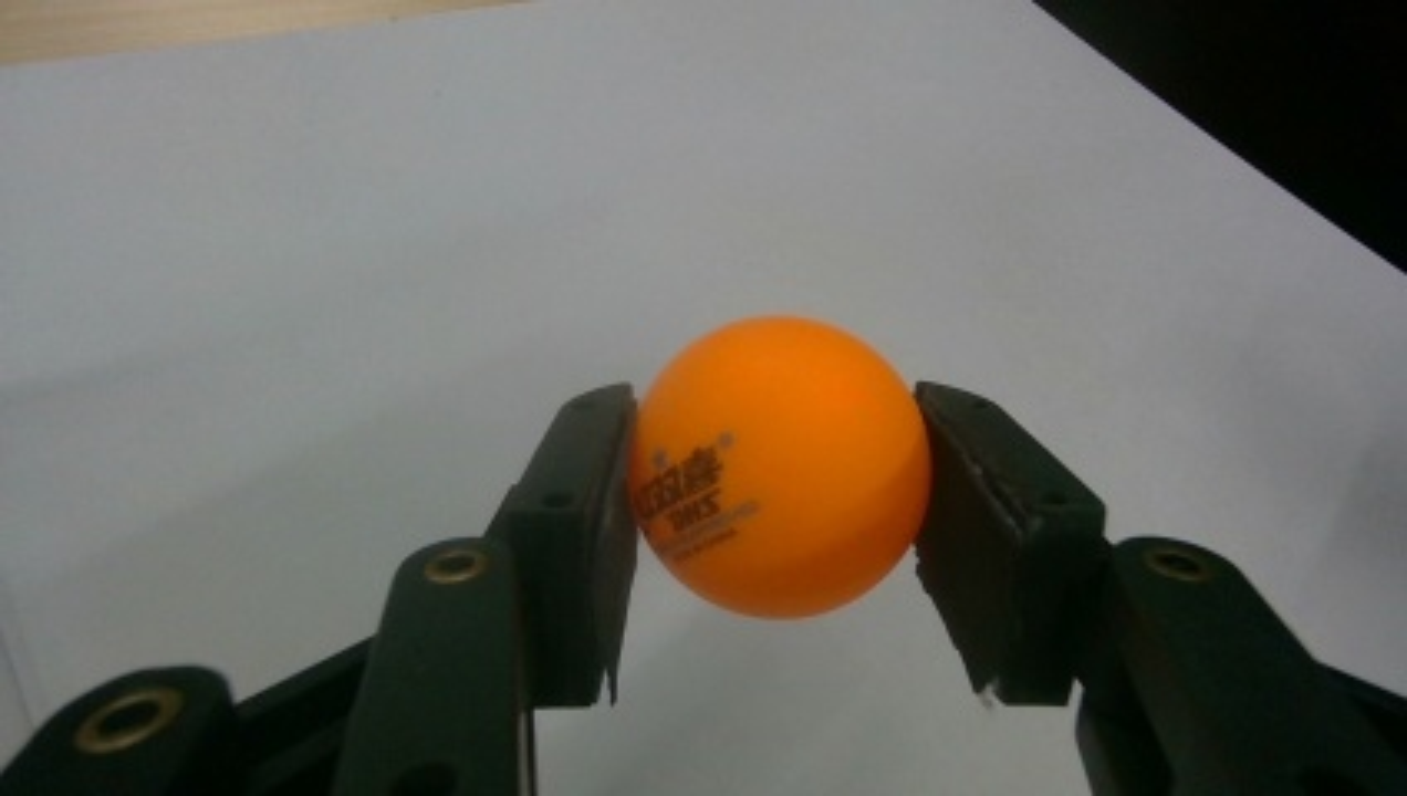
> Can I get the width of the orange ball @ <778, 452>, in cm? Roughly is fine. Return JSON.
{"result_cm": 3}
